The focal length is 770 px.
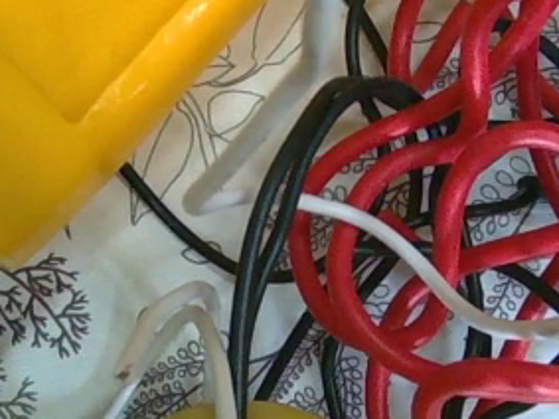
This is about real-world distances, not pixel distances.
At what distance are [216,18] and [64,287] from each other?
4.6cm

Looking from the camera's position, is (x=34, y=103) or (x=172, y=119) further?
(x=172, y=119)

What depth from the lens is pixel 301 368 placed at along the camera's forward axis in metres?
0.11

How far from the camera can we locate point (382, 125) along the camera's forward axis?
3.70 inches

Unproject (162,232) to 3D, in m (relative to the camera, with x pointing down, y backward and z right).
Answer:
(0.003, -0.108, -0.017)

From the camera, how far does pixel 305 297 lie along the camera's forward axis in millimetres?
96

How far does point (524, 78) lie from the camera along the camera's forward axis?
0.10 metres

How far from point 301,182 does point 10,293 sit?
4.5cm

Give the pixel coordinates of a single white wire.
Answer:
(220, 380)

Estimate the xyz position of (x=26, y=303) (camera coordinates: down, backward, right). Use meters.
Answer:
(0.013, -0.105, -0.035)

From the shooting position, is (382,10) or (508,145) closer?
(508,145)

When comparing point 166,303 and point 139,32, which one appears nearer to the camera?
point 139,32

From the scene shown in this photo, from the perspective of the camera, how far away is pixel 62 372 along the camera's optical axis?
103 mm

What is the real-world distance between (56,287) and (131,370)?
0.61 inches

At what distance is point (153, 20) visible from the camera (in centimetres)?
7.8

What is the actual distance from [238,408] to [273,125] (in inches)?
1.69

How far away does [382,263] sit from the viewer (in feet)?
0.34

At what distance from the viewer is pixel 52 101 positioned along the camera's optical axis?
0.237 ft
